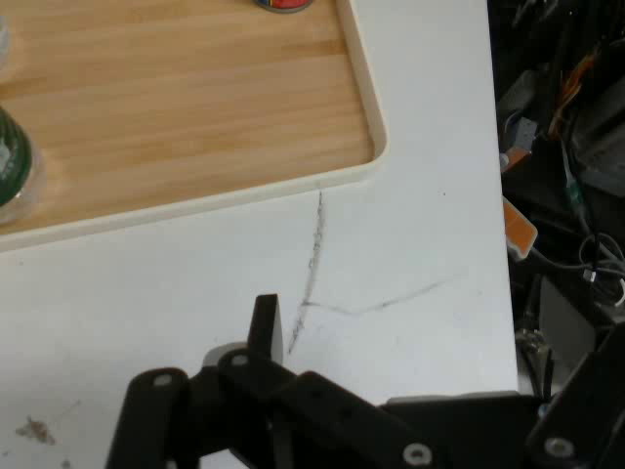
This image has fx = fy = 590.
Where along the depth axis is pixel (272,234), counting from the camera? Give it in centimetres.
38.9cm.
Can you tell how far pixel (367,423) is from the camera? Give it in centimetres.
10.2cm.
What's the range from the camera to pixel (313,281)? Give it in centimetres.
38.5cm.
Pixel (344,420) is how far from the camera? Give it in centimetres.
10.4cm.
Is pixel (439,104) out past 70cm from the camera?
No.
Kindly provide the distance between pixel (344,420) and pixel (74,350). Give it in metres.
0.293m.
